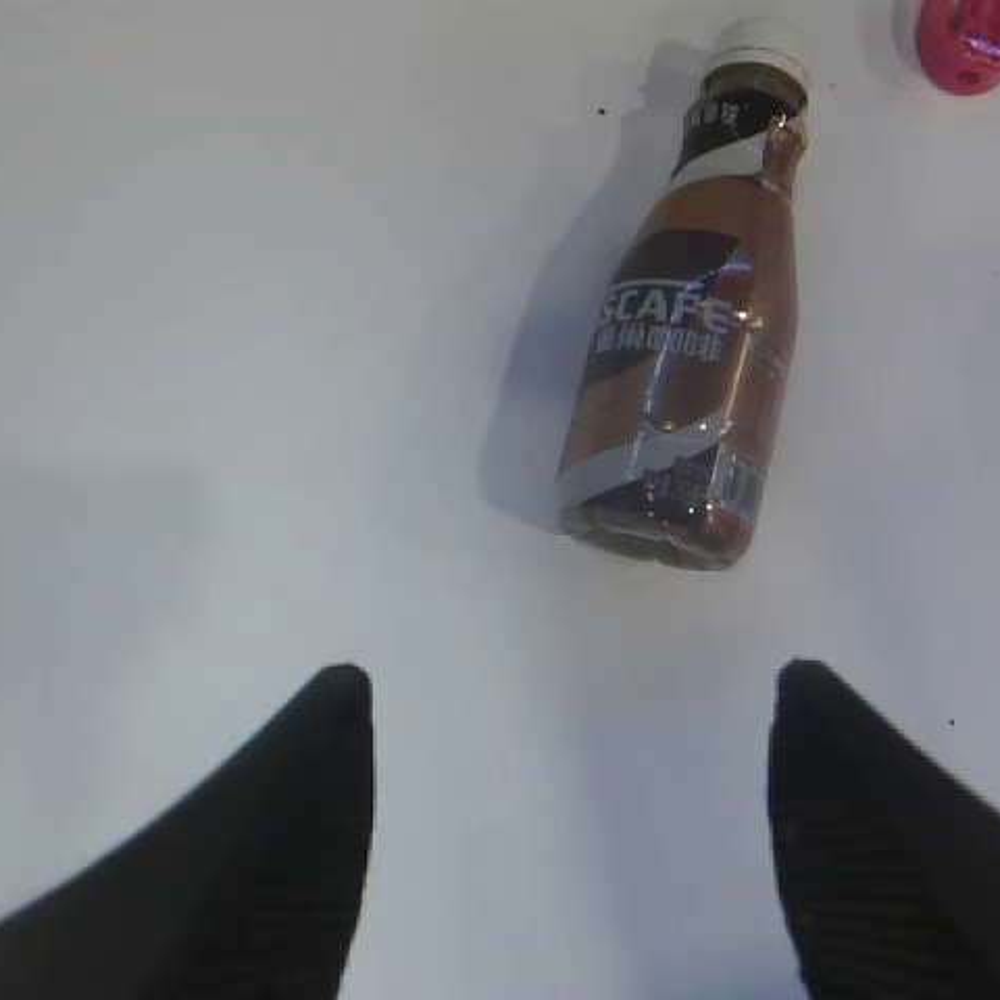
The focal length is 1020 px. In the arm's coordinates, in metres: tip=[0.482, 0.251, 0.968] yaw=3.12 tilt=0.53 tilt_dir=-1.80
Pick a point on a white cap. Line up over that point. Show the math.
White cap: pixel (773, 42)
Where the gripper would land: (489, 663)
Gap right in the picture ≈ 0.079 m
Gap up in the picture ≈ 0.185 m
Picture right, in the arm's axes = (cos(yaw), sin(yaw)) = (cos(3.12), sin(3.12)) = (-1.000, 0.022)
Picture up, in the arm's axes = (-sin(yaw), cos(yaw)) = (-0.022, -1.000)
Move = gap right * picture right + gap up * picture up = 0.079 * (-1.000, 0.022) + 0.185 * (-0.022, -1.000) = (-0.083, -0.183) m
Goal = tip + move = (0.482, 0.251) + (-0.083, -0.183) = (0.399, 0.068) m
Length of the move = sqrt((-0.083)^2 + (-0.183)^2) = 0.201 m
Lined up already (within 0.02 m)? 0.201 >= 0.02, so no
